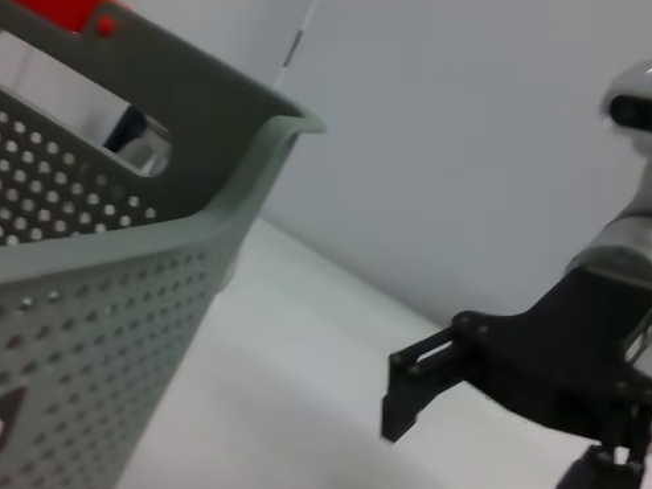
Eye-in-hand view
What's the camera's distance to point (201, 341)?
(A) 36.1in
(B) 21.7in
(B)

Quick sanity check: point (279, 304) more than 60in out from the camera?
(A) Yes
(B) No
(B)

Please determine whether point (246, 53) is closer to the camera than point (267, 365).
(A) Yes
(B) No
(B)

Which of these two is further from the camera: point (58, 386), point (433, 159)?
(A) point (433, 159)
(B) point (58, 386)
(A)

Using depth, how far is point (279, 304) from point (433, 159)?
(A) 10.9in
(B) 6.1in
(A)

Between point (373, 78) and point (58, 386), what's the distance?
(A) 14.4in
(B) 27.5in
(B)

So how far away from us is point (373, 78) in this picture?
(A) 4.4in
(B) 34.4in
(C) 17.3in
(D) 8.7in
(B)

